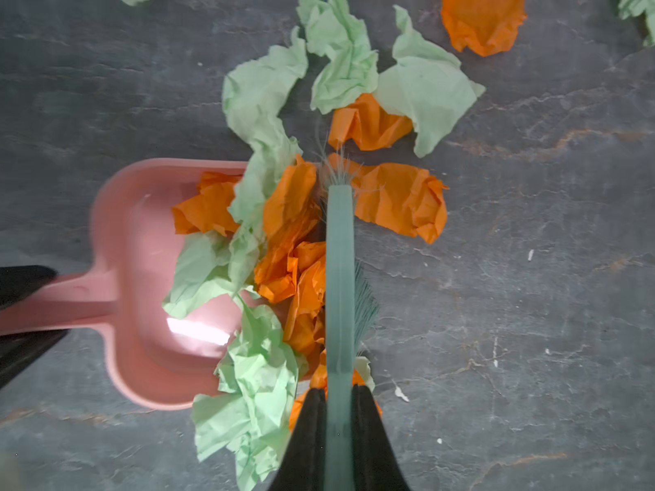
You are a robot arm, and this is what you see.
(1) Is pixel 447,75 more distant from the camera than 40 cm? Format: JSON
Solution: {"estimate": false}
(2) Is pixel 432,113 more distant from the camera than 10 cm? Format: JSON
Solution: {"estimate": true}
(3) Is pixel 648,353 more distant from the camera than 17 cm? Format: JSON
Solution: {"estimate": true}
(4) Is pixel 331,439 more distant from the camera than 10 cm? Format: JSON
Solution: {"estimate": false}
